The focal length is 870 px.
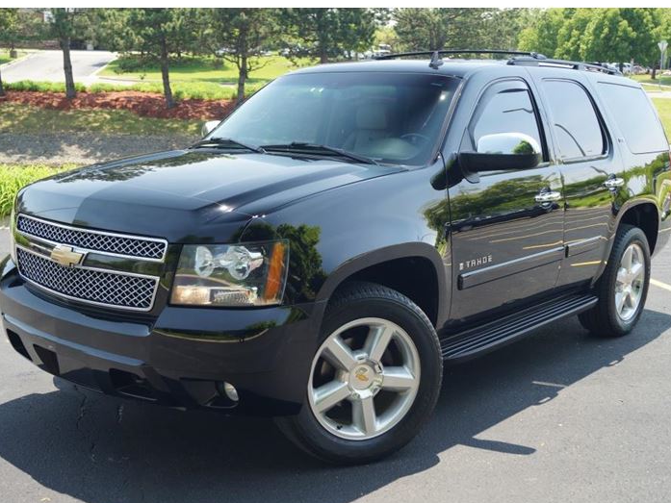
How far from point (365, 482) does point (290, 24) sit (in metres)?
29.5

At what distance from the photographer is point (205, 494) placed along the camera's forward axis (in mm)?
3934

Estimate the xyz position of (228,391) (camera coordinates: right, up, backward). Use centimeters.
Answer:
(-47, -62, -382)

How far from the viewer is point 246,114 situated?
18.6 ft

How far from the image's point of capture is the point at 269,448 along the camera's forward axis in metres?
4.46

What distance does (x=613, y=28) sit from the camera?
218 ft

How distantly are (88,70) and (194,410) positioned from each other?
59.6 meters

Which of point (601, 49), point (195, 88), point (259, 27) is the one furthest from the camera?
point (601, 49)

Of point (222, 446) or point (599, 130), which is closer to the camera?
point (222, 446)

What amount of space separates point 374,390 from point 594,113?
9.98 ft

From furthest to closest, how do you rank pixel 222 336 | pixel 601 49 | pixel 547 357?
pixel 601 49 > pixel 547 357 > pixel 222 336

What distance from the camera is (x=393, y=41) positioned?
5076cm

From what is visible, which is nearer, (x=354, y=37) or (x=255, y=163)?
(x=255, y=163)

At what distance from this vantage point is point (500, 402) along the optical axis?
5243mm

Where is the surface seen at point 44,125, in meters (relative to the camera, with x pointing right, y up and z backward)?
(-10.21, 4.43, -30.78)

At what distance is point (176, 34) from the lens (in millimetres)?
30090

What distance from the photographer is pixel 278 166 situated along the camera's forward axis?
177 inches

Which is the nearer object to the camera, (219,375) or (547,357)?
(219,375)

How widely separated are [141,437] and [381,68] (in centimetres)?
261

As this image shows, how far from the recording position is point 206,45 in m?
30.7

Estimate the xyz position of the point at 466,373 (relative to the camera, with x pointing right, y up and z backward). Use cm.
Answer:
(88, -82, -584)

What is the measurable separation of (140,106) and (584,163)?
28.8 metres

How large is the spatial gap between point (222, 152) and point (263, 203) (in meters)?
1.27
